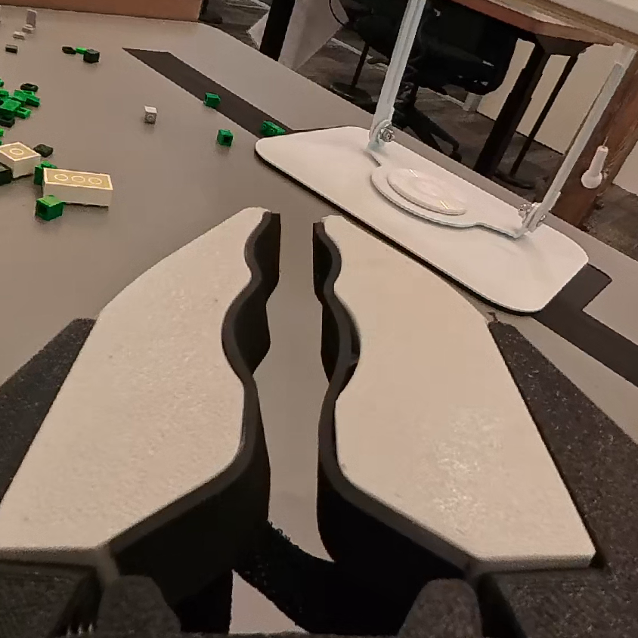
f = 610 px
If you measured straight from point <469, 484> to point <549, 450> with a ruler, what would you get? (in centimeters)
1.2 cm.
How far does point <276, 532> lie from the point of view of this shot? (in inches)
7.5 in.
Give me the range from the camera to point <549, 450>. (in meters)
0.077 m.
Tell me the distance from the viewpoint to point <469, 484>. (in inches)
2.9 in.
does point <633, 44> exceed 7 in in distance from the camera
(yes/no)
Yes.
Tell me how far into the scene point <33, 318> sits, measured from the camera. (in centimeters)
22.8 cm.
